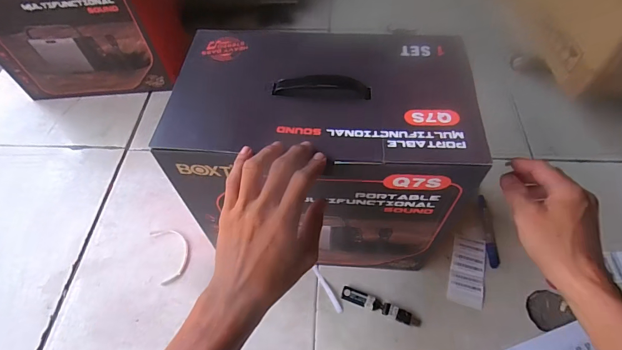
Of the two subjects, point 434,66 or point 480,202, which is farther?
point 480,202

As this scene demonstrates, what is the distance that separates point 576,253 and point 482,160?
0.363ft

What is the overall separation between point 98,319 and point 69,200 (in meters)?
0.247

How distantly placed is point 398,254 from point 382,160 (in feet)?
0.724

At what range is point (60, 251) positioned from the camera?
0.613m

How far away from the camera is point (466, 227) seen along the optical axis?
0.605m

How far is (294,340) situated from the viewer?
0.532 m

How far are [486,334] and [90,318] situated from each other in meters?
0.593

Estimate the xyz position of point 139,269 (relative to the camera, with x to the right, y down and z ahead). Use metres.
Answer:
(-0.279, 0.153, 0.586)

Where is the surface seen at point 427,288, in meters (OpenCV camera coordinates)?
(0.181, 0.176, 0.559)

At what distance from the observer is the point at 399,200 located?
0.394 m

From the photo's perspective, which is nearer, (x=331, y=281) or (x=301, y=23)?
(x=331, y=281)

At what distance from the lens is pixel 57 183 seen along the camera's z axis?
2.268 feet

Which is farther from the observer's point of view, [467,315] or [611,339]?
[467,315]

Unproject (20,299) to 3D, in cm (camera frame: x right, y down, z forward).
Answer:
(-45.7, 19.6, 56.8)

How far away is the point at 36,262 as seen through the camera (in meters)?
0.605

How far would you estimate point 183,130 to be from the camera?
1.238ft

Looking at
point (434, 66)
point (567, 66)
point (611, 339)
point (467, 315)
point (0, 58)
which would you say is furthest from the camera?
point (0, 58)

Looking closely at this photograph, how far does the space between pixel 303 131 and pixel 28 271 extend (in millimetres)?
550

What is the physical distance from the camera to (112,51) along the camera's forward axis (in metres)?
0.716

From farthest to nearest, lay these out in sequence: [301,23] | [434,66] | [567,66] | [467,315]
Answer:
[301,23], [567,66], [467,315], [434,66]

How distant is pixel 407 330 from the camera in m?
0.526

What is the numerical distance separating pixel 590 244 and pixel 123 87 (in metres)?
0.855
